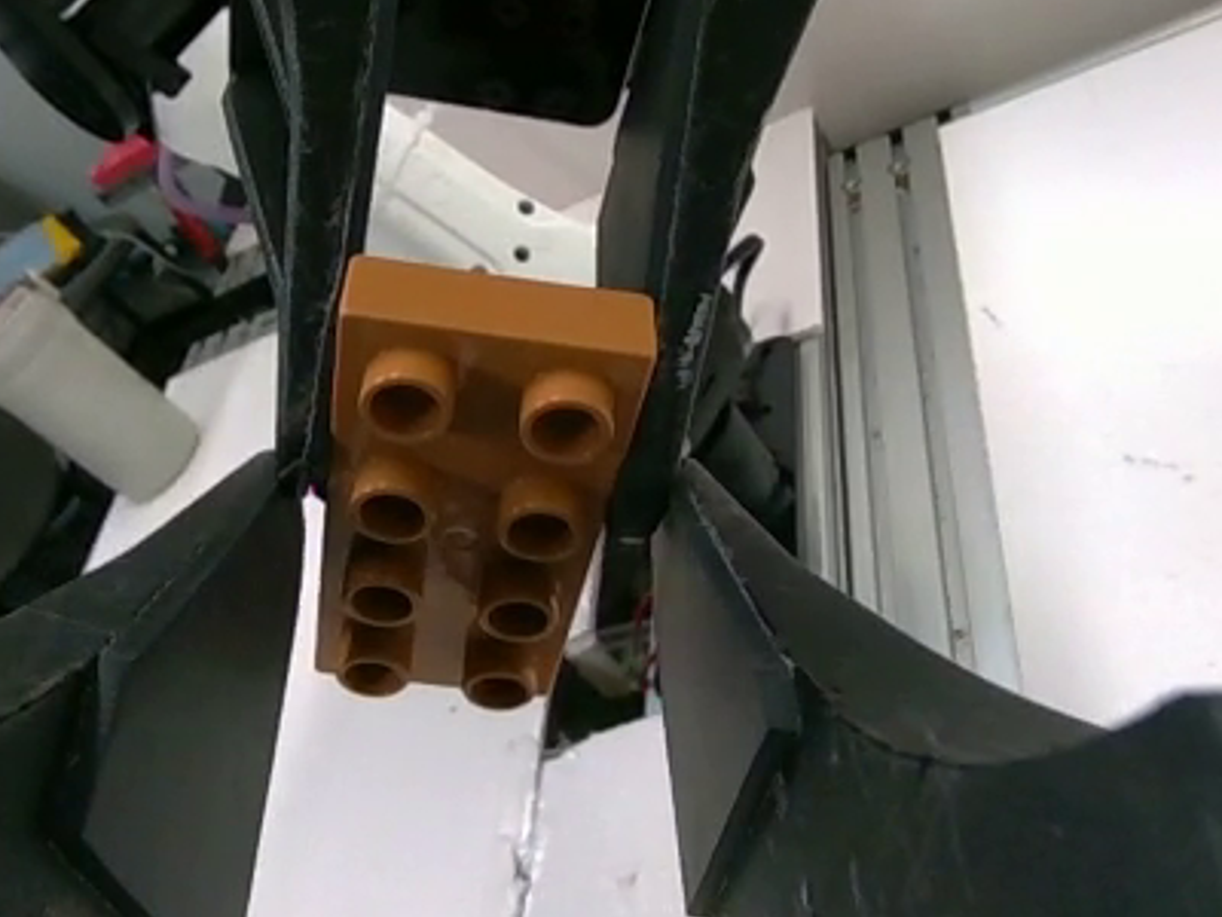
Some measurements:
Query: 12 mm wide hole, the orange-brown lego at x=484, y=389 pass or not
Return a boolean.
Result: false
